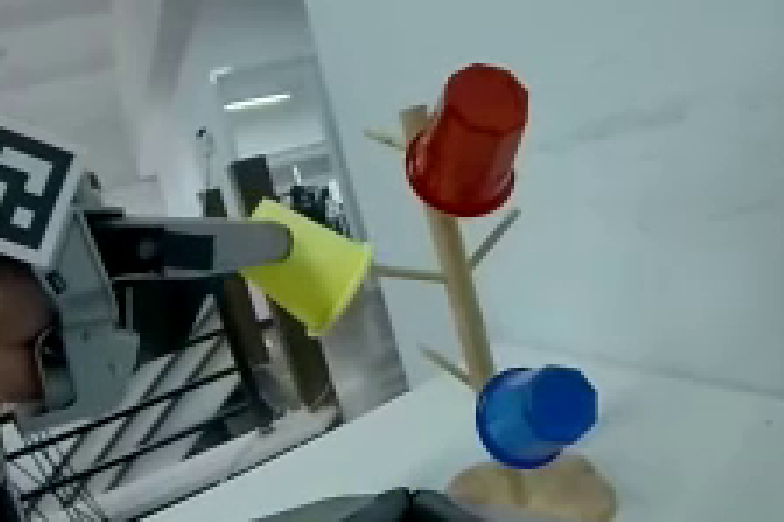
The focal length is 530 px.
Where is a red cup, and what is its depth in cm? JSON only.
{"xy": [463, 162], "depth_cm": 30.1}
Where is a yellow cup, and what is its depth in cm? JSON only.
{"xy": [323, 275], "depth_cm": 32.7}
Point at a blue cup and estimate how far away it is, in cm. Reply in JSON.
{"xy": [540, 411], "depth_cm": 31.5}
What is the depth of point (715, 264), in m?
0.479
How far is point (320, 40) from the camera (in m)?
1.063
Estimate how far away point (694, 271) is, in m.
0.503
